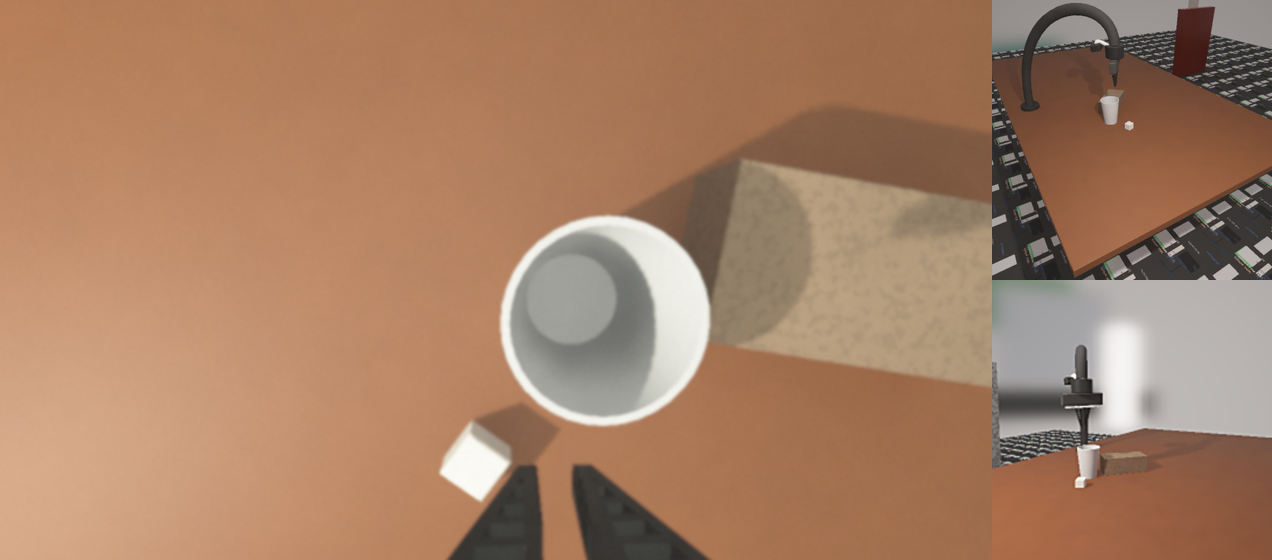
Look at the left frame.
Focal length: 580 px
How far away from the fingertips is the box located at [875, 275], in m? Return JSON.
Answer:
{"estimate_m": 0.212}
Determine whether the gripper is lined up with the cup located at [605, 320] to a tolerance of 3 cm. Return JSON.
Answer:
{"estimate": false}
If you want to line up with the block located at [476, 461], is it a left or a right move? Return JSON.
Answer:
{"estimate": "left"}
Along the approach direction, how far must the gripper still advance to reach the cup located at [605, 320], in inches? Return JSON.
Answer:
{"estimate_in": 7.3}
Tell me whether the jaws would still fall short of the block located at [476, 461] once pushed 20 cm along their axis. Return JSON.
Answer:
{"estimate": false}
